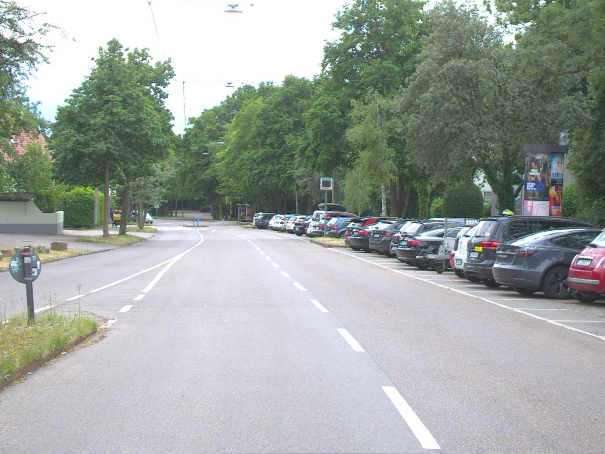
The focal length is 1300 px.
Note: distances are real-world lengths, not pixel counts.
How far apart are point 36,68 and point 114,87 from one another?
3195cm

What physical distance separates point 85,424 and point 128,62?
54.5 meters

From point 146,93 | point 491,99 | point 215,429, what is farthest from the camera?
point 146,93

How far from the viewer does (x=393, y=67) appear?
74.1 m

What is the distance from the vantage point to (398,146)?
6530cm

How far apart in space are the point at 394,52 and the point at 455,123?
3016 centimetres

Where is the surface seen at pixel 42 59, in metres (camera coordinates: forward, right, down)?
(30.86, -6.16, -3.96)

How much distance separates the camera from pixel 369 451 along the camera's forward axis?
8.37m

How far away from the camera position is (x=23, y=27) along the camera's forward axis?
29.8 meters

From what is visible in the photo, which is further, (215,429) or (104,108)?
(104,108)

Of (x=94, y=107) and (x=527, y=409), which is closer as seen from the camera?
(x=527, y=409)

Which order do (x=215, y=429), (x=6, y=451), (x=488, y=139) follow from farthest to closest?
1. (x=488, y=139)
2. (x=215, y=429)
3. (x=6, y=451)

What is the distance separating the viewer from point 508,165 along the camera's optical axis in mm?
52981

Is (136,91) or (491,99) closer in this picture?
(491,99)

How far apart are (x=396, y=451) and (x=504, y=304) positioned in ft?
50.2

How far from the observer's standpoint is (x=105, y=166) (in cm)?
6476

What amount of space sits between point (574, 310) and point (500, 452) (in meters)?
14.5

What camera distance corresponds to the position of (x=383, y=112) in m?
65.7

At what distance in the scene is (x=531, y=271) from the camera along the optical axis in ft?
83.1

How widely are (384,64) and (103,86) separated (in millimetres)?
18464

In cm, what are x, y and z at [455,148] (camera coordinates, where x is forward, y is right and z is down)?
(5195, 615, -313)

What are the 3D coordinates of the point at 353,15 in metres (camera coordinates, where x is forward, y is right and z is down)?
(77.26, 3.02, -12.53)

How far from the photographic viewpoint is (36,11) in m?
29.2
